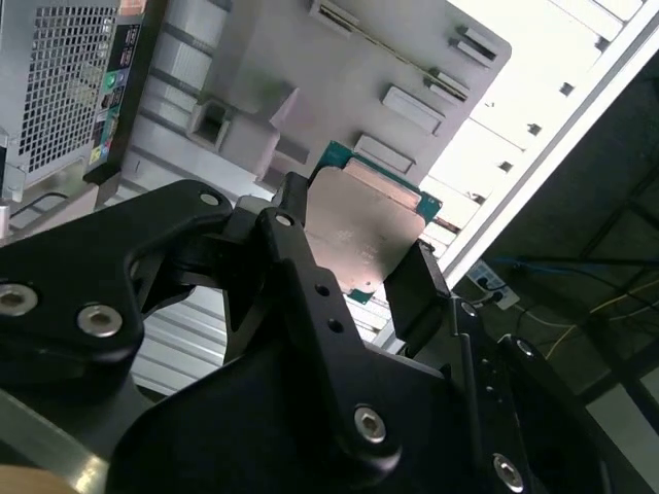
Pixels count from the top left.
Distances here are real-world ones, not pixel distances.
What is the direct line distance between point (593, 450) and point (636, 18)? Just about 14.8 inches.
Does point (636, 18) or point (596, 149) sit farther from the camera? Point (596, 149) is more distant.
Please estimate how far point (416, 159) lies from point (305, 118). They're about 4.3 inches apart.
